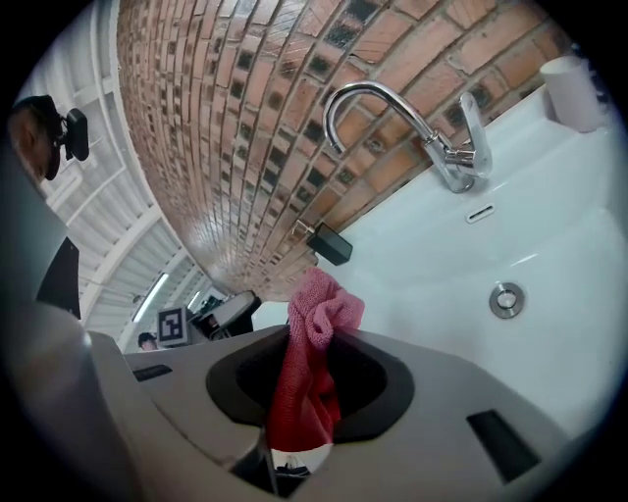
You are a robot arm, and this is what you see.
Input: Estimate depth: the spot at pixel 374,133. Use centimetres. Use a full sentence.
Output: From the lens, the spot at pixel 374,133 is about 24.9 centimetres away.
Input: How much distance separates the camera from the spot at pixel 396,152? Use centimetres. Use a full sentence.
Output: The distance from the camera to the spot at pixel 396,152 is 25.7 centimetres.
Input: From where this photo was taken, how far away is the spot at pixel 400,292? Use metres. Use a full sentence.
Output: The spot at pixel 400,292 lies at roughly 0.239 metres from the camera.
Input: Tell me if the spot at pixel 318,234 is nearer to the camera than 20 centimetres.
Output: No.
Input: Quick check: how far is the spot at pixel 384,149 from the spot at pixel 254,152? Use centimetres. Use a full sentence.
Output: Going straight from the spot at pixel 384,149 to the spot at pixel 254,152 covers 36.4 centimetres.
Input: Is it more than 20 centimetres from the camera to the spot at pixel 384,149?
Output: Yes.
